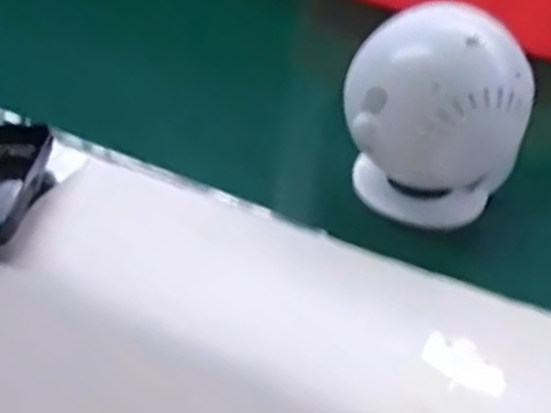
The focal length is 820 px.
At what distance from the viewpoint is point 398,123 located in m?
0.487

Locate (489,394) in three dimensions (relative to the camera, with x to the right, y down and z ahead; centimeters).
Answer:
(11.4, 10.0, 43.4)

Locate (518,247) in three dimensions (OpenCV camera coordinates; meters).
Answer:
(0.247, 0.042, 0.831)

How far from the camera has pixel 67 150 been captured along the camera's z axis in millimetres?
568

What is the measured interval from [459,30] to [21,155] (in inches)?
11.68

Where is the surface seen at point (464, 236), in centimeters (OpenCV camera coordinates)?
(19.7, 3.0, 84.6)

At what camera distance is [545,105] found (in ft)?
2.606

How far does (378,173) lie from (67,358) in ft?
0.789

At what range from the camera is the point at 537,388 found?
1.436 ft

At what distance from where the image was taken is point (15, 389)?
17.49 inches

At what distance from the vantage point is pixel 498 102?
0.483 meters

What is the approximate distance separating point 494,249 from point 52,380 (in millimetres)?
519

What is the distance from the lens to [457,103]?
1.543 ft

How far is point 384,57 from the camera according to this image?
493mm

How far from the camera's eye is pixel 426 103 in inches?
18.57
